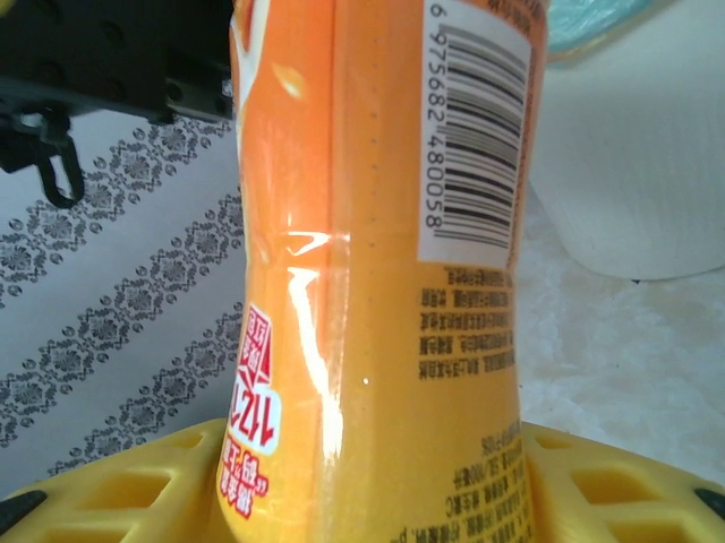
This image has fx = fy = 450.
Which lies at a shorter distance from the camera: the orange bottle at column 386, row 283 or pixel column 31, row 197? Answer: Closer: the orange bottle at column 386, row 283
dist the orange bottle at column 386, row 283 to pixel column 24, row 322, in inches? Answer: They're about 25.6 in apart.
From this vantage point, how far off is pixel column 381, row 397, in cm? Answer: 5.6 cm, roughly.
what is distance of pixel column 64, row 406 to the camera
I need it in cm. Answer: Depth: 59.3 cm.
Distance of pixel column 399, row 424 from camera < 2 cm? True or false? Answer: False
